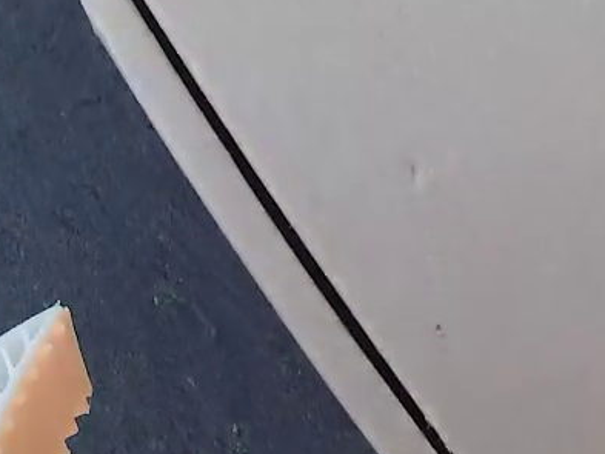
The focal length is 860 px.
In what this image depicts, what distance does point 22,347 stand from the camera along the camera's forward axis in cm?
11.8

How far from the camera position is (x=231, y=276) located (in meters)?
0.194

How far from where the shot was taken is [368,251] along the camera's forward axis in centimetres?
10.9

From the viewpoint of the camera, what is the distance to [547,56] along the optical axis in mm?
111

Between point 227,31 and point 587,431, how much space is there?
0.074m

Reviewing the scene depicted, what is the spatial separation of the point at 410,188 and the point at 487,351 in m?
0.024

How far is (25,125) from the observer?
195 mm

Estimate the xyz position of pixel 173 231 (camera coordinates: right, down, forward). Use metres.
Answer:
(-0.030, 0.001, 0.195)

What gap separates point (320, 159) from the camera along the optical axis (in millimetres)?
109

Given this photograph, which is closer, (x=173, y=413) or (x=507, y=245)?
(x=507, y=245)

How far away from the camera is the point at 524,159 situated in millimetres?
111

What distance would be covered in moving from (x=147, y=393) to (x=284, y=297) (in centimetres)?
9.6

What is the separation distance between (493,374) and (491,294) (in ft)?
0.036

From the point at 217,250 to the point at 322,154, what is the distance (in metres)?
0.090

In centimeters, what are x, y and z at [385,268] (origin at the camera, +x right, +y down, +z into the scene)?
(1.1, 0.5, 10.9)

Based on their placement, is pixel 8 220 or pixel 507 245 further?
pixel 8 220

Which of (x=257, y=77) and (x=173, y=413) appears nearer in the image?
(x=257, y=77)

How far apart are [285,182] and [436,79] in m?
0.024

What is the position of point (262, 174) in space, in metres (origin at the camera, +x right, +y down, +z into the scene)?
(-0.005, -0.007, 0.108)

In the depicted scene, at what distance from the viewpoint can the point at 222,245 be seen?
19.5 centimetres

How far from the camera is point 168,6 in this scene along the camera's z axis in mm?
108
